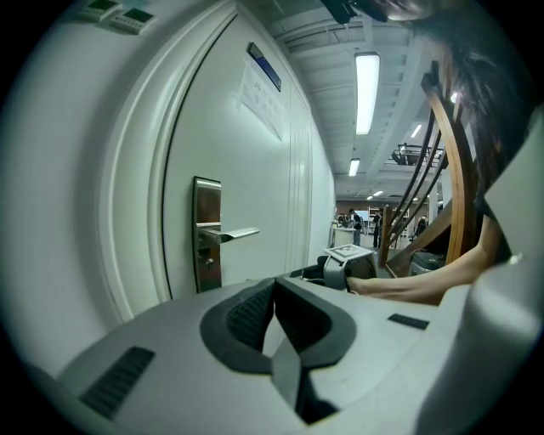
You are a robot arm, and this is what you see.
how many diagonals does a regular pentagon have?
Five
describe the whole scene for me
Fisheye view from a gripper facing a closed white door with a metal lever handle and a paper sheet stuck on it. On the right, a person's arm reaches in next to a curved wooden piece and dark cables. Behind that is a large open room with a white ceiling and strip lights.
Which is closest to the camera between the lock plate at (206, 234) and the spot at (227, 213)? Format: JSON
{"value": "lock plate at (206, 234)"}
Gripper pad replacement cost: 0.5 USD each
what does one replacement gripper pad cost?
One replacement gripper pad costs 0.5 USD.
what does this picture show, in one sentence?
A gripper's wide-angle view of a white door with a lever handle, with someone's arm and an open, brightly lit workspace to the right.
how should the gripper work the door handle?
Grip the lever, push down gently
